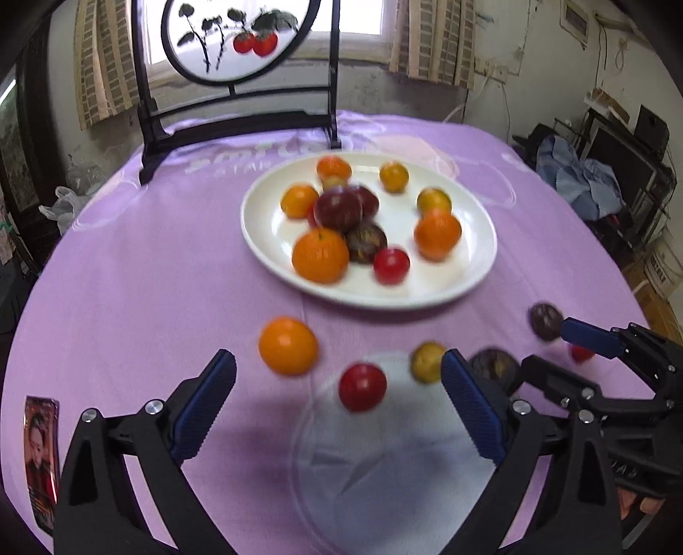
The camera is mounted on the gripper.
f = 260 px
Edge to edge, how wide is the red tomato? A rough figure will do.
=> 3 cm
Compare the depth of the white plate and the small yellow fruit; which is closer to the camera?
=> the small yellow fruit
